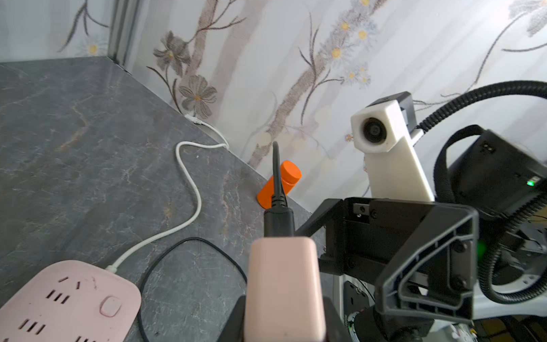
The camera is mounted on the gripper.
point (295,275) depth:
74 mm
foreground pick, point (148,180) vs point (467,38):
point (148,180)
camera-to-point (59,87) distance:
431 mm
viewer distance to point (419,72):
524 mm
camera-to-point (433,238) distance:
123 mm
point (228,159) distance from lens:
592 mm
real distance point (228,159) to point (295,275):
535 mm
